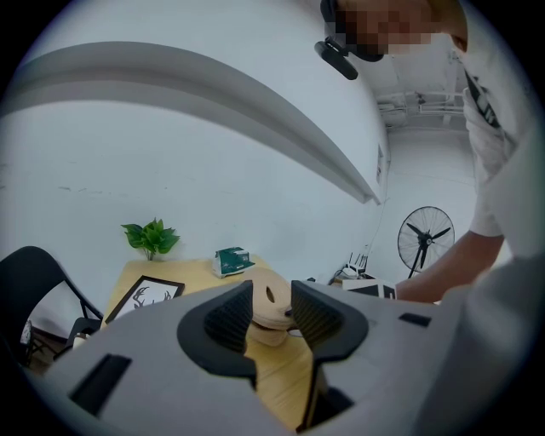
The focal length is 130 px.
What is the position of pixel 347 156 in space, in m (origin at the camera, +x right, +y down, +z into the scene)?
(0.556, -0.458, 0.826)

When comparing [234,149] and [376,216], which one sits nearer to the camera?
[234,149]

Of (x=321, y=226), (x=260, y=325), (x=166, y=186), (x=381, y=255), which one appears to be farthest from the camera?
(x=381, y=255)

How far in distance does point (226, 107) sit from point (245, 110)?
93mm

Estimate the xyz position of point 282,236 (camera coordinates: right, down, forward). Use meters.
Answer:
(0.065, 0.120, 0.816)

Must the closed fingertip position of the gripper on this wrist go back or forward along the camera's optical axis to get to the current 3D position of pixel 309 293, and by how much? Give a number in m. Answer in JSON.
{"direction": "back", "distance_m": 0.032}

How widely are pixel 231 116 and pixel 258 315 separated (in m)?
0.716

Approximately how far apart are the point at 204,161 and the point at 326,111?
2.434 ft

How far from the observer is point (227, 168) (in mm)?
530

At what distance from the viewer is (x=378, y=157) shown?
1.586 meters

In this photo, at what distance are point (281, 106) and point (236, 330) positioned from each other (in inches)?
28.58

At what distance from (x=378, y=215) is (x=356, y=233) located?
2.938 ft

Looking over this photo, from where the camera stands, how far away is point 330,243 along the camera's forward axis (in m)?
1.284

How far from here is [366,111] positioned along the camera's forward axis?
1061 millimetres

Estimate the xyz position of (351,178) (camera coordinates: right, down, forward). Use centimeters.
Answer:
(86.8, -43.2, 125.2)

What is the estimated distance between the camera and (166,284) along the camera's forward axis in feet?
1.018

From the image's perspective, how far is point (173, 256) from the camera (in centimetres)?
45.9

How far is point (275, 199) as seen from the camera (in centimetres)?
72.1

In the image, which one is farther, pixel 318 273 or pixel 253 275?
pixel 318 273

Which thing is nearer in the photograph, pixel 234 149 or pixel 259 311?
pixel 259 311

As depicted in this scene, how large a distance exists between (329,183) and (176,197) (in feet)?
3.514

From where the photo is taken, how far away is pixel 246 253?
1.879ft

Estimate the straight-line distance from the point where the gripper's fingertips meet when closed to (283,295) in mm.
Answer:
271

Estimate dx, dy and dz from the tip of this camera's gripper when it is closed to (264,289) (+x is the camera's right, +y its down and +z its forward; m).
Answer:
(-0.029, 0.138, 0.207)

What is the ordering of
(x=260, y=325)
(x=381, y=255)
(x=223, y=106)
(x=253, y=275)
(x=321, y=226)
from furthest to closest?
(x=381, y=255), (x=321, y=226), (x=223, y=106), (x=253, y=275), (x=260, y=325)

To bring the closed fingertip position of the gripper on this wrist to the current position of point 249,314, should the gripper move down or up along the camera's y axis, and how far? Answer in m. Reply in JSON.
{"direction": "down", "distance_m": 0.032}

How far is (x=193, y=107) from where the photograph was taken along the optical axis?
0.375 metres
